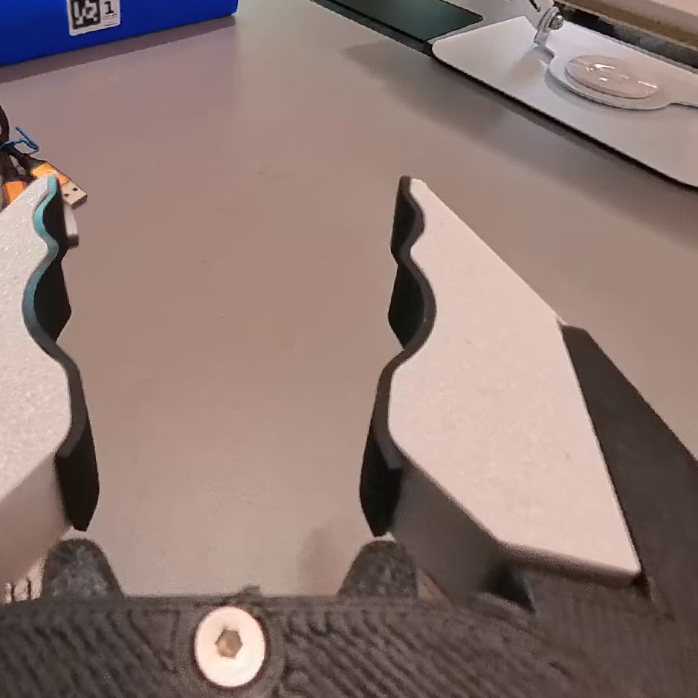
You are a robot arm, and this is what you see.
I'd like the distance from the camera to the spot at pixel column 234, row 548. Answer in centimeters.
approx. 20.0 centimeters
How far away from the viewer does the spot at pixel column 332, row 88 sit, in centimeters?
approx. 39.9 centimeters
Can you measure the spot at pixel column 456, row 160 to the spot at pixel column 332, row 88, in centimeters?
approx. 10.5 centimeters
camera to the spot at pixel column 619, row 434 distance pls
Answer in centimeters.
approx. 8.3 centimeters
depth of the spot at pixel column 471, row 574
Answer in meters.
approx. 0.075 meters
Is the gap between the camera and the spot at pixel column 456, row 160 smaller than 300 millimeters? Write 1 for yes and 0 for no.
0
